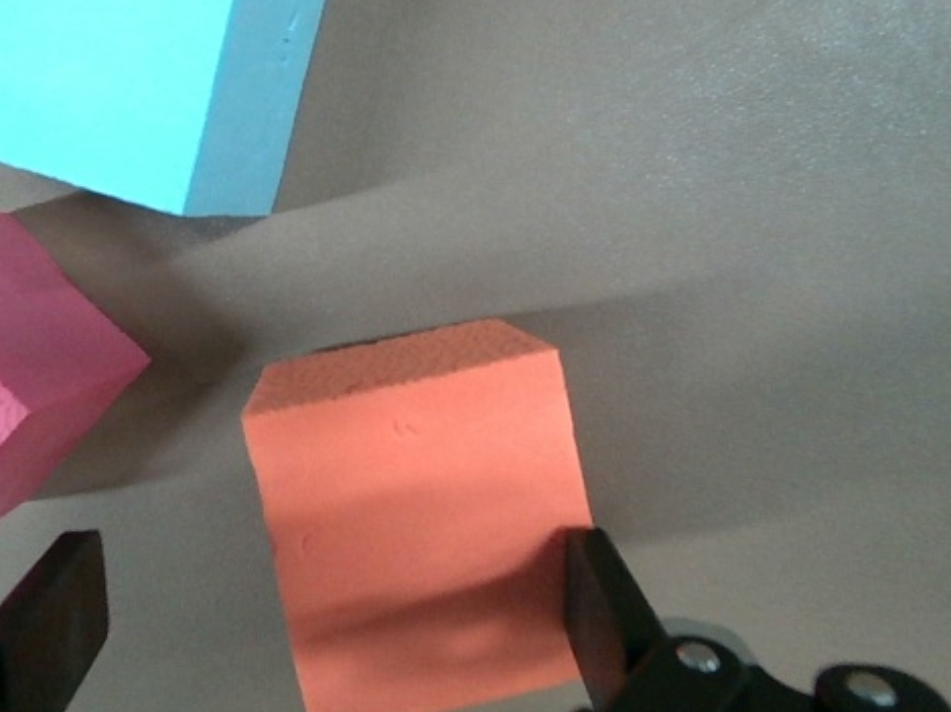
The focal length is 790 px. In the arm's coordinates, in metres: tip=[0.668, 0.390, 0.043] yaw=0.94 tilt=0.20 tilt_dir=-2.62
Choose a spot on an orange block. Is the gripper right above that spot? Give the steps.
Orange block: pixel (420, 485)
Where the gripper would land: (336, 540)
Gap right in the picture ≈ 0.020 m
Gap up in the picture ≈ 0.017 m
Picture right, in the arm's axes = (cos(yaw), sin(yaw)) = (cos(0.94), sin(0.94)) = (0.590, 0.808)
Picture up, in the arm's axes = (-sin(yaw), cos(yaw)) = (-0.808, 0.590)
Move = gap right × picture right + gap up × picture up = 0.020 × (0.590, 0.808) + 0.017 × (-0.808, 0.590) = (-0.002, 0.026) m
Goal = tip + move = (0.668, 0.390) + (-0.002, 0.026) = (0.666, 0.416) m
Length of the move = √((-0.002)² + 0.026²) = 0.026 m
Lined up (within 0.02 m)? 0.026 ≥ 0.02, so no
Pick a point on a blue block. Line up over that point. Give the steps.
Blue block: pixel (132, 23)
Where the gripper would land: (336, 540)
Gap right in the picture ≈ -0.038 m
Gap up in the picture ≈ 0.106 m
Picture right, in the arm's axes = (cos(yaw), sin(yaw)) = (cos(0.94), sin(0.94)) = (0.590, 0.808)
Picture up, in the arm's axes = (-sin(yaw), cos(yaw)) = (-0.808, 0.590)
Move = gap right × picture right + gap up × picture up = -0.038 × (0.590, 0.808) + 0.106 × (-0.808, 0.590) = (-0.108, 0.032) m
Goal = tip + move = (0.668, 0.390) + (-0.108, 0.032) = (0.560, 0.422) m
Length of the move = √((-0.108)² + 0.032²) = 0.113 m
Lined up before moving (within 0.02 m)? 0.113 ≥ 0.02, so no
